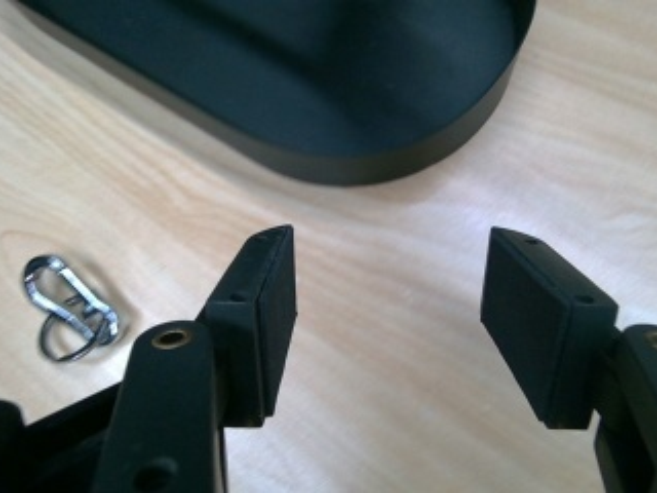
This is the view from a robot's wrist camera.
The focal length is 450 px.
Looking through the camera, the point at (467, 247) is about 0.18 m away.
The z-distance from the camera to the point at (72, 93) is 0.23 m.
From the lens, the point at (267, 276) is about 0.08 m away.
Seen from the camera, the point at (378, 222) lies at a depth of 0.19 m.
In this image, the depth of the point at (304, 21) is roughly 0.22 m.
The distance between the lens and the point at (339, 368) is 0.17 m.
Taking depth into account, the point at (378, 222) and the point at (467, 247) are 0.04 m apart.
